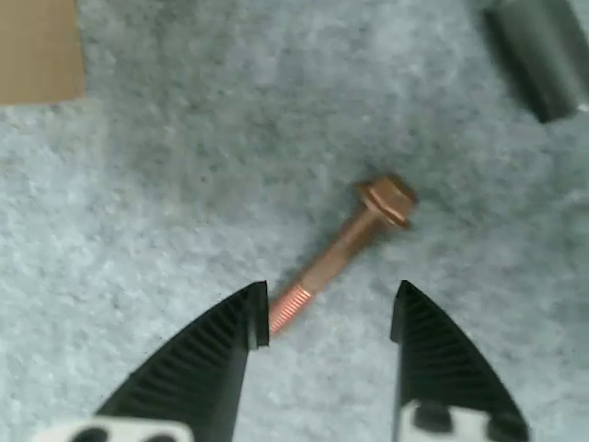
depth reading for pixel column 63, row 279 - 18 cm
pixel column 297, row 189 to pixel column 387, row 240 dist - 4 cm
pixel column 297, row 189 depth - 14 cm
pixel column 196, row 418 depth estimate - 8 cm
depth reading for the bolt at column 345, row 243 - 14 cm
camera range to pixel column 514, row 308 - 14 cm
